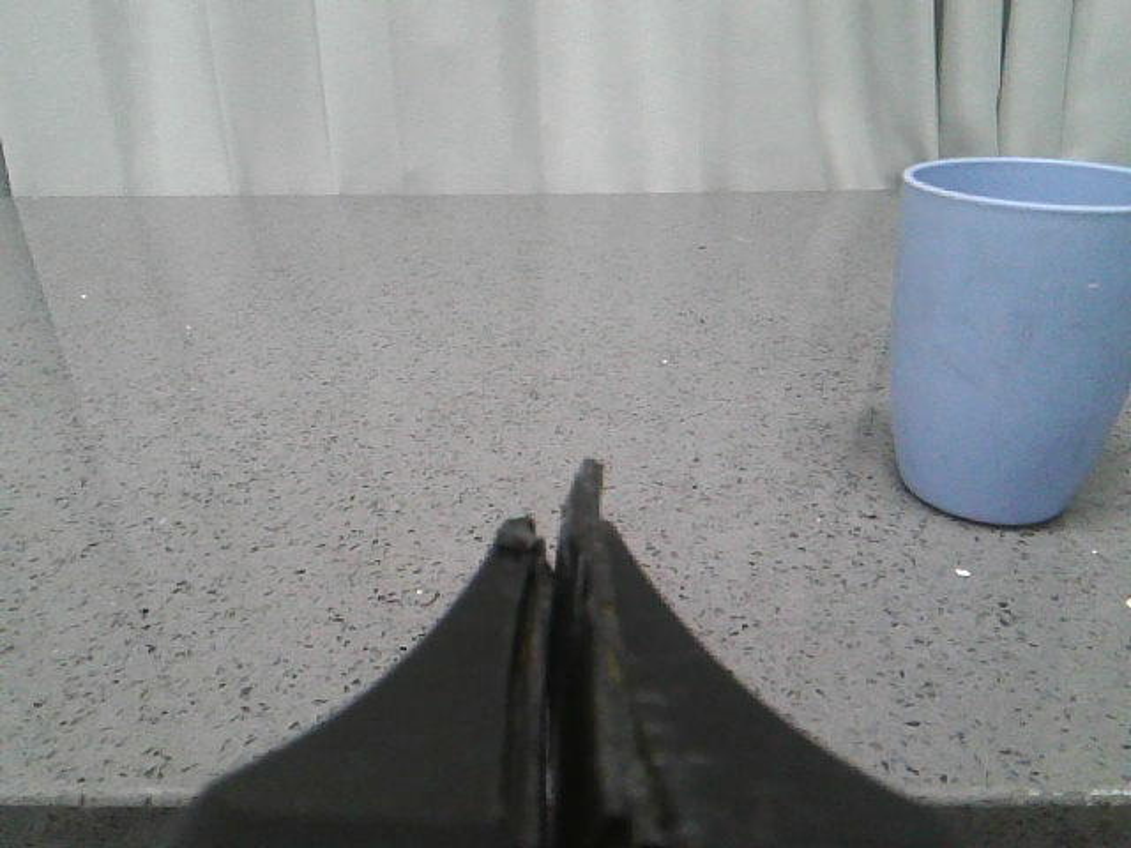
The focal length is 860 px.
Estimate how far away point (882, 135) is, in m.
0.750
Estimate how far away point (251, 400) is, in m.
0.378
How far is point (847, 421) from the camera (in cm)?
35.0
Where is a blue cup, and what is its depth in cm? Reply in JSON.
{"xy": [1011, 308], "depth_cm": 24.4}
